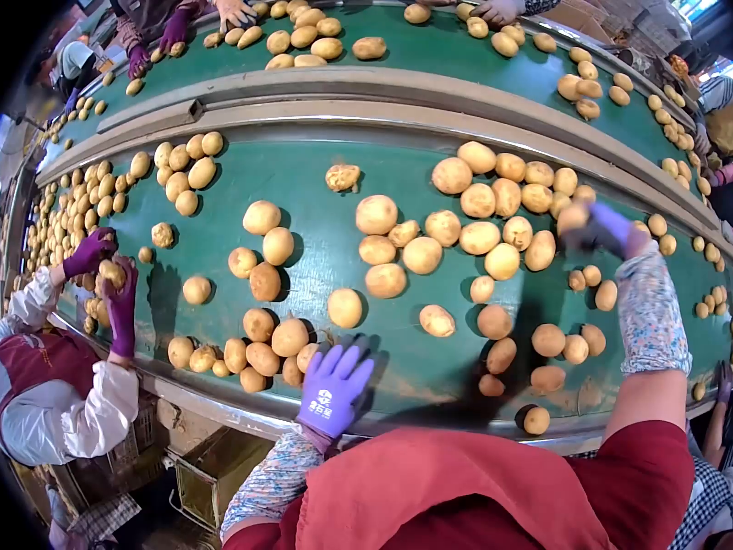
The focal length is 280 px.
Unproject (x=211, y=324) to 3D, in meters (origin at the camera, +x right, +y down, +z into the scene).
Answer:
(-0.295, 0.088, 0.467)

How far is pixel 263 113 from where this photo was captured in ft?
1.476

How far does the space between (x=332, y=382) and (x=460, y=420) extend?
232mm

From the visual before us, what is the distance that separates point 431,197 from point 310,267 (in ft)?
0.767

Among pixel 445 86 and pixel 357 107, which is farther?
pixel 357 107

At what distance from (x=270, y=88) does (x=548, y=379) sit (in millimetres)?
714

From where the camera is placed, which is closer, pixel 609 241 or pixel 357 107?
pixel 609 241

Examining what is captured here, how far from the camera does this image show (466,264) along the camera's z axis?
44.2 cm

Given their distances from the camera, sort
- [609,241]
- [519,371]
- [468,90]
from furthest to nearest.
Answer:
[519,371]
[468,90]
[609,241]

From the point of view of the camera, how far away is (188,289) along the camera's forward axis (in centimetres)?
44.2

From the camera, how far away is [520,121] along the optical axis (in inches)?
15.40

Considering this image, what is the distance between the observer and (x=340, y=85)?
41.1 centimetres

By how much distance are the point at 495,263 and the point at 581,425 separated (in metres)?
0.383

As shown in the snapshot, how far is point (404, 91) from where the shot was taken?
1.305 ft

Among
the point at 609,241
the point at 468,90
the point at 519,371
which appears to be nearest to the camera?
the point at 609,241

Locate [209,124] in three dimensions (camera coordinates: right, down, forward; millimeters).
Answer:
(-336, -314, 460)

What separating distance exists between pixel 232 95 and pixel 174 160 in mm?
185

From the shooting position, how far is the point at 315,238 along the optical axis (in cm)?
46.7

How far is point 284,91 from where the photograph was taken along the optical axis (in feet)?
1.417

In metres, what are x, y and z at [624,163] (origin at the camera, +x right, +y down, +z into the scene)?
(0.532, -0.249, 0.368)

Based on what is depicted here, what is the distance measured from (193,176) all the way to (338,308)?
0.392 metres

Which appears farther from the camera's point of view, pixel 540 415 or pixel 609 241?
pixel 540 415

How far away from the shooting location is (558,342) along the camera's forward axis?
0.370 meters
